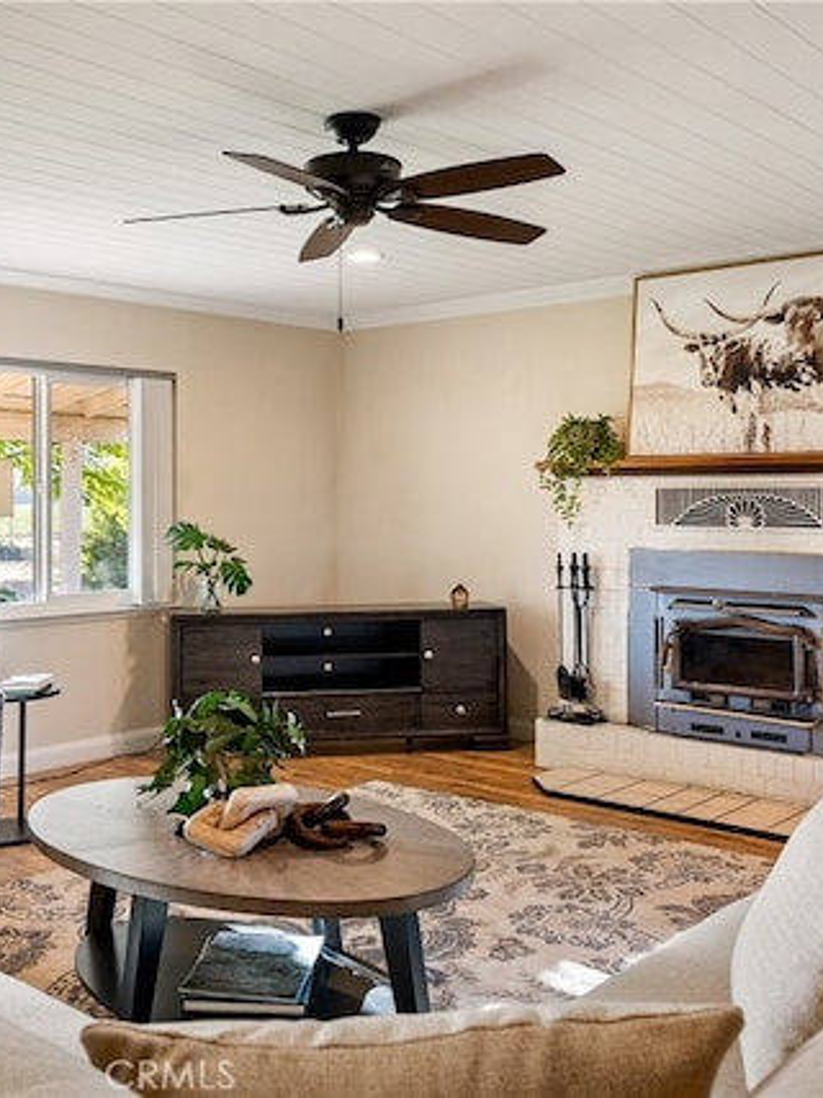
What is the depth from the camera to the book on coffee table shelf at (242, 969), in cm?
250.4
